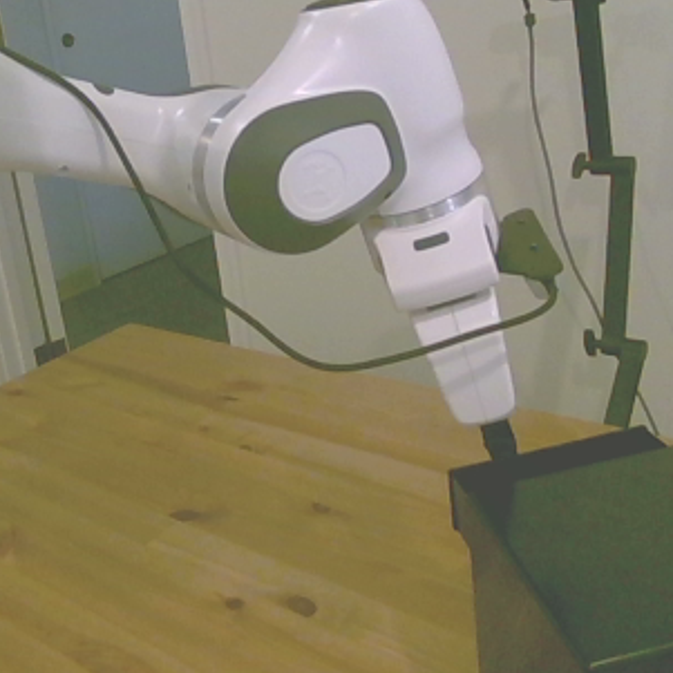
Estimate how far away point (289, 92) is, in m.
0.490
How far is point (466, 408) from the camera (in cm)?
51.3
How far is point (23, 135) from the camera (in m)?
0.517
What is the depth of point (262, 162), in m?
0.471
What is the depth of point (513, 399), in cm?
51.0
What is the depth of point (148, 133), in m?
0.569
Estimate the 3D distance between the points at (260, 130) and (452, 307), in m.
0.152
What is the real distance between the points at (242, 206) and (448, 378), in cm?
15.7
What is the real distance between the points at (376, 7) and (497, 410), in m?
0.242
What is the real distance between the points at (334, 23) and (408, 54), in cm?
4.6
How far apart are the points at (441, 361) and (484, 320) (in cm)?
3.4
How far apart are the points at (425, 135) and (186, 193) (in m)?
0.149
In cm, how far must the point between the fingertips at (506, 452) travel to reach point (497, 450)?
1.4
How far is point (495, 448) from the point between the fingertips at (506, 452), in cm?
1.7
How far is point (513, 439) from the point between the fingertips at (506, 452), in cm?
2.1
